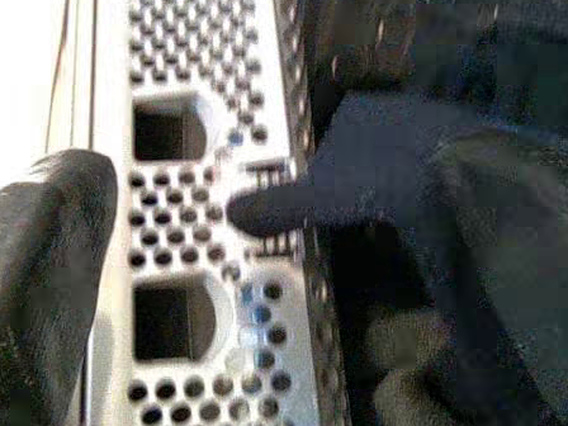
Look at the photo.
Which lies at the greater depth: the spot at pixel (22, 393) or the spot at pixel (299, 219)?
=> The spot at pixel (299, 219).
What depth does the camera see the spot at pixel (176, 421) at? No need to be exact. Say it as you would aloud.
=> Thirteen centimetres.
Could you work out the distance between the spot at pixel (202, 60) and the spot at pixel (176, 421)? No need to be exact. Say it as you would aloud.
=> Eleven centimetres.
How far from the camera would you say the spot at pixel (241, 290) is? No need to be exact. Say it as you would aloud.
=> Fourteen centimetres.
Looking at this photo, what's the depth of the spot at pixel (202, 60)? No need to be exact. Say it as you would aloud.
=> Sixteen centimetres.
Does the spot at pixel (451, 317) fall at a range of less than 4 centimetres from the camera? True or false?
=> False.
